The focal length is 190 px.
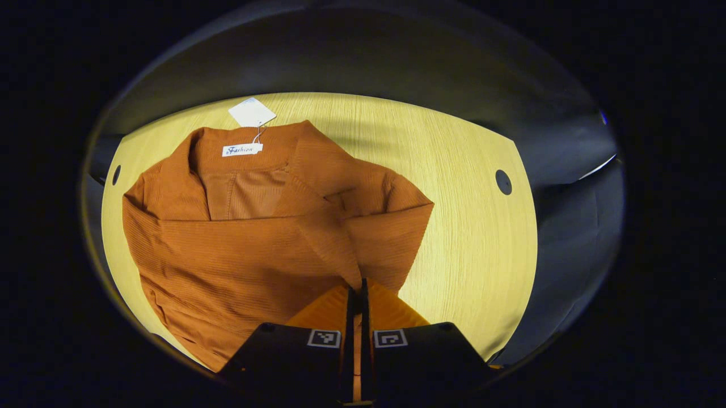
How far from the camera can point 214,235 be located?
0.495 ft

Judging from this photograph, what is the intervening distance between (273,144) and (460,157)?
0.875ft

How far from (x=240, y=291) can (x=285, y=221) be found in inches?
4.07

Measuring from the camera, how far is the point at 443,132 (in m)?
0.25

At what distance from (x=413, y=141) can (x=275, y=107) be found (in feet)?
0.68

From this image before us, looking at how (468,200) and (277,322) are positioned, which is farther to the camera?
(468,200)

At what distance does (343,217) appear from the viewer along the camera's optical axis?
0.596 feet

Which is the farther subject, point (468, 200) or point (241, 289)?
point (468, 200)

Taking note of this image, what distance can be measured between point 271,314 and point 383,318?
0.13 meters

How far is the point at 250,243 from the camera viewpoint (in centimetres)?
15.8

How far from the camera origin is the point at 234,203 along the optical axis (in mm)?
164

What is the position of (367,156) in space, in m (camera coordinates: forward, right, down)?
(0.211, 0.007, -0.072)

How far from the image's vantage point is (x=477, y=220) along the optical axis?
228mm

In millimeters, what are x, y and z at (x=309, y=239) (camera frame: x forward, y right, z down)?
(168, -50, 34)

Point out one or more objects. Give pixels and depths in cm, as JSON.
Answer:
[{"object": "rust-orange garment", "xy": [243, 238], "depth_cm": 15.8}, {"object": "pale wooden table", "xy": [471, 238], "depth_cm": 22.0}]

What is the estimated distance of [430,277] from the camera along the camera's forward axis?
19.8cm

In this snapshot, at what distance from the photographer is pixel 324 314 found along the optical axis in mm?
90
